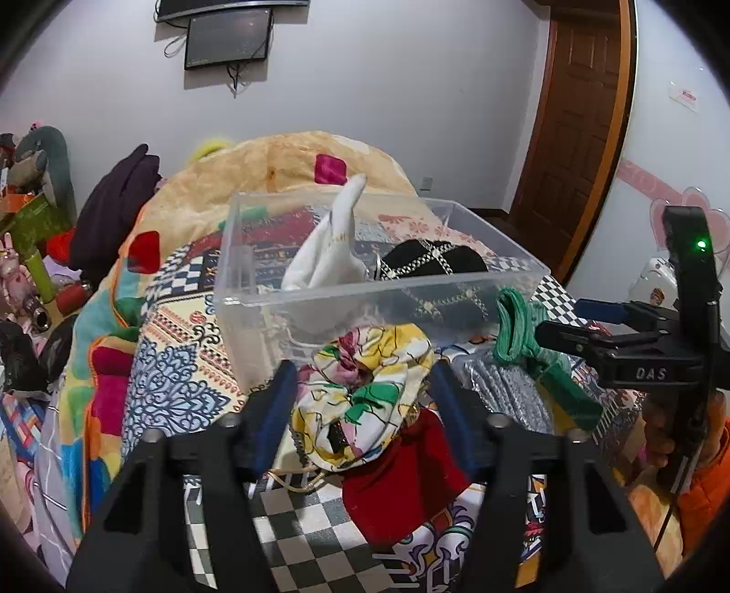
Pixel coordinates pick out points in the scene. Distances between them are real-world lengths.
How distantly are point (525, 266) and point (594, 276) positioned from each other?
1.176 m

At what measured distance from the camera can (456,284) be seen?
17.1 centimetres

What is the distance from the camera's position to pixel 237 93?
985mm

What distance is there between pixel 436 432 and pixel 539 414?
0.244ft

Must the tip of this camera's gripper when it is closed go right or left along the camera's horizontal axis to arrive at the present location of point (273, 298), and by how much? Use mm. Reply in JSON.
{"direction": "left", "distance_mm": 43}

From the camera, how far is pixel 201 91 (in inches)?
35.20

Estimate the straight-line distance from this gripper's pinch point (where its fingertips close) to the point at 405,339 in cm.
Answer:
2.8

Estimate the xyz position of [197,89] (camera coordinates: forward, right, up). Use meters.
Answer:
(0.876, -0.796, 0.972)

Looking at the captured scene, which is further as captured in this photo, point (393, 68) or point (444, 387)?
point (393, 68)

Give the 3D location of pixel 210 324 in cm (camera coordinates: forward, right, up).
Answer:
(20.3, -12.6, -2.4)

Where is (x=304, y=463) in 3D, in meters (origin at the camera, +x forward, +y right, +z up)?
(0.134, -0.034, -0.094)

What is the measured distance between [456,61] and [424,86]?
306 millimetres

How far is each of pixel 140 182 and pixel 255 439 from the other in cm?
78.9

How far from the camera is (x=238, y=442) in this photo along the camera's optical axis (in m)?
0.066

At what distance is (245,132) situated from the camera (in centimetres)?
113.5

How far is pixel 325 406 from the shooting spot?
12.5cm

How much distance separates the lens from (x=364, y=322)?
16.5cm

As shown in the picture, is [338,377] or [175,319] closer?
[338,377]

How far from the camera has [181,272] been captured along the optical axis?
0.251 m

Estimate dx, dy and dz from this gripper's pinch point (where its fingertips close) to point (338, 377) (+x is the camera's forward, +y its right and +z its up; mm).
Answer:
(13, -14, -9)

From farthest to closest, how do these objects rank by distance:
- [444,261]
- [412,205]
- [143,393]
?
1. [412,205]
2. [444,261]
3. [143,393]

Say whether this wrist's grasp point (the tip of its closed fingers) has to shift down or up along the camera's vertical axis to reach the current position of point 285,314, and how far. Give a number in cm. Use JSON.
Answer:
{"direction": "up", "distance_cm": 2.5}

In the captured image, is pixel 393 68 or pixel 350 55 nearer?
pixel 350 55

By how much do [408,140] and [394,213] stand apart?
146.6 centimetres

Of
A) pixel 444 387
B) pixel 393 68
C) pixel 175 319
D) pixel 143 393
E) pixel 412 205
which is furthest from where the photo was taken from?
pixel 393 68

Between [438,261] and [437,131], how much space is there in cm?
164.8

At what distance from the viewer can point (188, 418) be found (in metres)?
0.137
